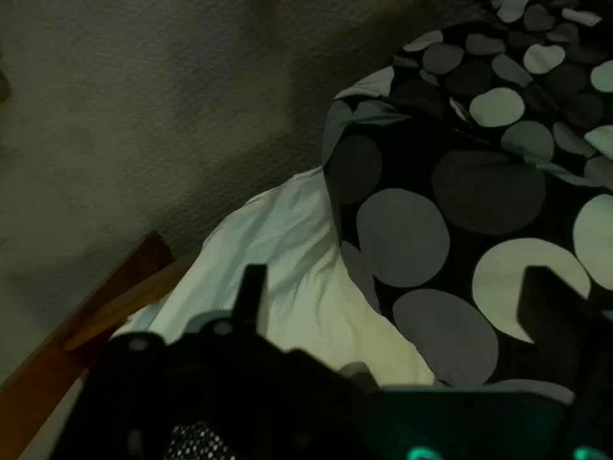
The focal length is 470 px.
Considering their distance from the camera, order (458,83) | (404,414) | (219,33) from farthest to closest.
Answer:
(219,33)
(458,83)
(404,414)

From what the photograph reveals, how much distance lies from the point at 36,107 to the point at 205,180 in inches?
18.87

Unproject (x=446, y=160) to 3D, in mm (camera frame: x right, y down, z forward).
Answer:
(140, -70, 471)

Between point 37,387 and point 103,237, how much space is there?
67.9cm

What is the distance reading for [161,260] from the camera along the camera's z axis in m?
1.30

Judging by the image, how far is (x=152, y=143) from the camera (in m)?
1.26

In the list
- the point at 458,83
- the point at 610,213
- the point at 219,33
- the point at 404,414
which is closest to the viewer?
the point at 404,414

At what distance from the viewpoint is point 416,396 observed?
96mm

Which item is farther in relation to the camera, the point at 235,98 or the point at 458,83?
the point at 235,98

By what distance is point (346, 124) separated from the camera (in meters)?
0.58

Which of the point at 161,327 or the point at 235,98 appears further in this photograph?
the point at 235,98

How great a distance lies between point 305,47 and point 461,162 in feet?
2.62

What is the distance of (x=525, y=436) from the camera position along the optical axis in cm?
8.4

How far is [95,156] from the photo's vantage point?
4.202ft

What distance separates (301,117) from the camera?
121.0 cm

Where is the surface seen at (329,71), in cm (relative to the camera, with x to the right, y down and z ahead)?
(5.7, -39.4, 116.5)

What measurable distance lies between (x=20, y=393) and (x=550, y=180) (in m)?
0.79

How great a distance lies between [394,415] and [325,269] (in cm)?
48.0

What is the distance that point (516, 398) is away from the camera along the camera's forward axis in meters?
0.10

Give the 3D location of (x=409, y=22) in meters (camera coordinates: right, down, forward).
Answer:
(0.244, -0.492, 1.116)

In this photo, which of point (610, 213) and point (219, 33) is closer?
point (610, 213)

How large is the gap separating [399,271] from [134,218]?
3.473 ft

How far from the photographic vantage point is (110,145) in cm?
126.6
